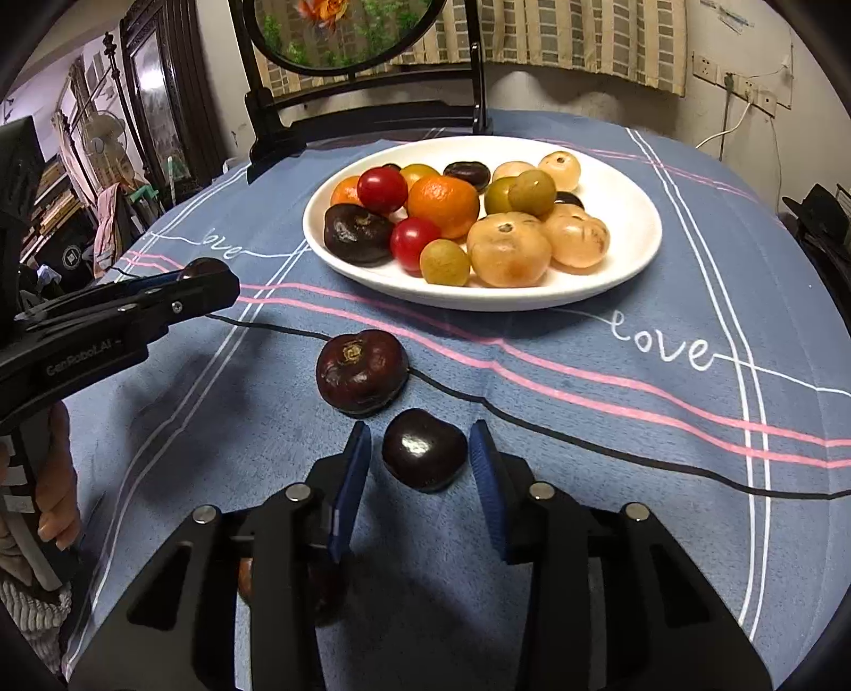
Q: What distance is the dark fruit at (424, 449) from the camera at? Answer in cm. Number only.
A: 11.0
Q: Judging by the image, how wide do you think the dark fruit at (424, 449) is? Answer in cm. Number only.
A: 3.0
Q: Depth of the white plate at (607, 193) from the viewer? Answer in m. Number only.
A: 0.213
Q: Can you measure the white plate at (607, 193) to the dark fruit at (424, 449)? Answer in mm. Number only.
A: 242
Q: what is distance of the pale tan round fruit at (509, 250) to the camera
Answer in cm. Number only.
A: 14.9
